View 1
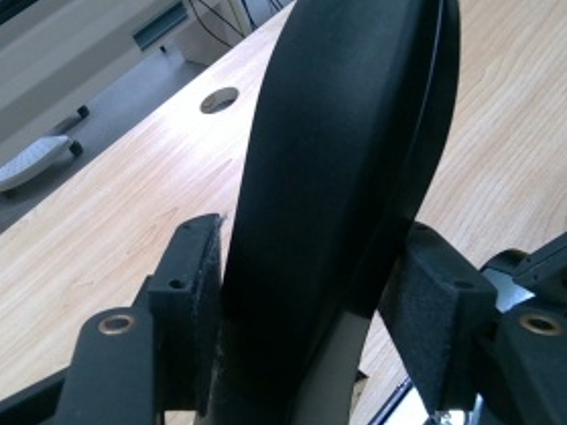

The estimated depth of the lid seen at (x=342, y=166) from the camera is 3 inches.
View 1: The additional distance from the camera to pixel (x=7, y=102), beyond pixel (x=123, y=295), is 36 inches.
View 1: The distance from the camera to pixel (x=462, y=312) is 3 inches.
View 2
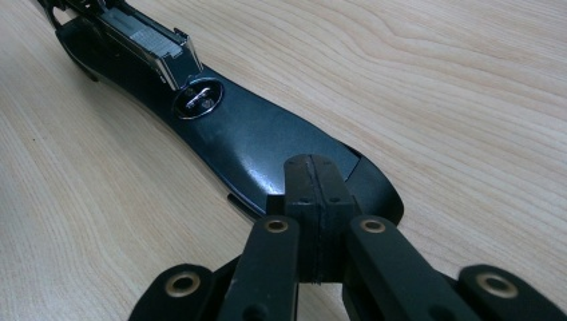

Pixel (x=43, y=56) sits 8 inches from the camera.
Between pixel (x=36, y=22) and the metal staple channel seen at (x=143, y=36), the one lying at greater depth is pixel (x=36, y=22).
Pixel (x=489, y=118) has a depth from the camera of 6 inches.
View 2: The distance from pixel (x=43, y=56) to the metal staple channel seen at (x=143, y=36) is 5 inches.
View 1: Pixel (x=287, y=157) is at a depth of 3 inches.
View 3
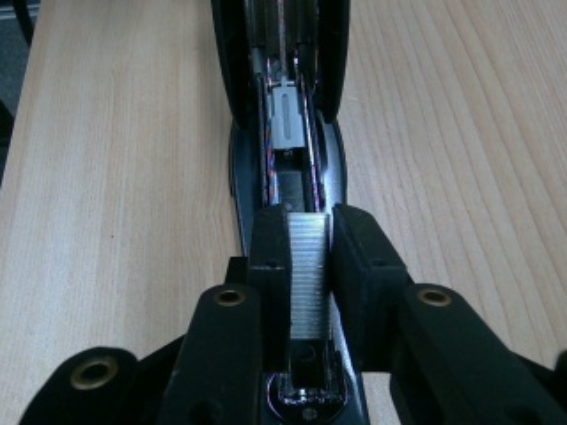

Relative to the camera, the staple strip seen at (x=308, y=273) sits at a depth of 4 inches.
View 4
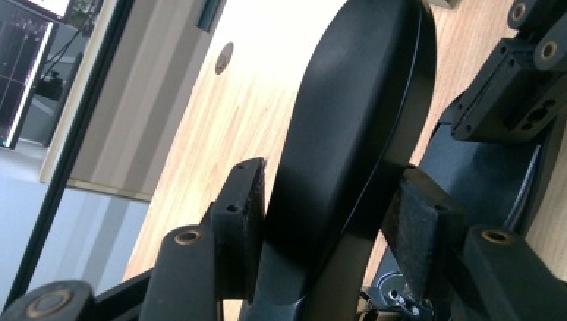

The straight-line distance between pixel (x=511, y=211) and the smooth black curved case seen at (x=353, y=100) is 4 inches.
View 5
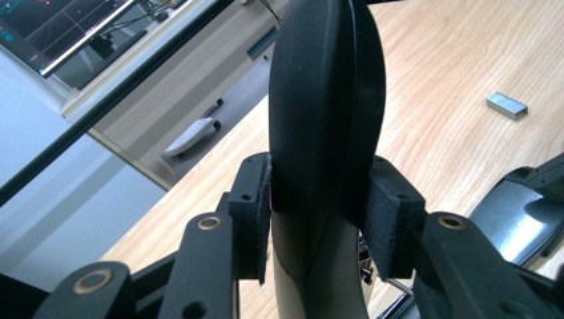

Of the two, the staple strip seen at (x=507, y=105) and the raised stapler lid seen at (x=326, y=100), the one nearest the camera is the raised stapler lid.
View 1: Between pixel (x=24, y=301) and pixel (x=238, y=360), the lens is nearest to pixel (x=238, y=360).
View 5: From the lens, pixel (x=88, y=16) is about 57 inches away.
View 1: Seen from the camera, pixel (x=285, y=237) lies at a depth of 3 inches.
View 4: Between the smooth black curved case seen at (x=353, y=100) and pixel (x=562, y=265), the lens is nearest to the smooth black curved case seen at (x=353, y=100).
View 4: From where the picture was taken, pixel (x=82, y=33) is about 63 inches away.
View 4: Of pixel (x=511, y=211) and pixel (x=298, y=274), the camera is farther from pixel (x=511, y=211).
